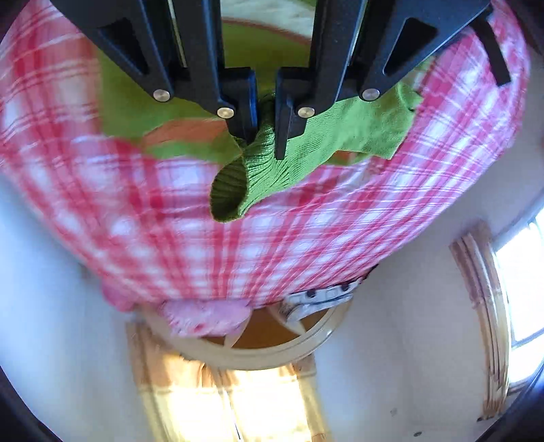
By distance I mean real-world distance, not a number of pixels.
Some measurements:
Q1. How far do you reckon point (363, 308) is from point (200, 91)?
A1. 208.7 centimeters

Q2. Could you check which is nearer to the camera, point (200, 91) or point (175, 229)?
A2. point (200, 91)

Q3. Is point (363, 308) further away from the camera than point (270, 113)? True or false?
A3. true

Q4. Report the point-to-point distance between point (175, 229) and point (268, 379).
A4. 149.6 centimeters

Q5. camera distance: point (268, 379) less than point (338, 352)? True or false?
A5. true

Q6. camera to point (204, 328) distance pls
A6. 109.2 centimeters

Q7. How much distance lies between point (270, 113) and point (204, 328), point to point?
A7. 133.8 centimeters

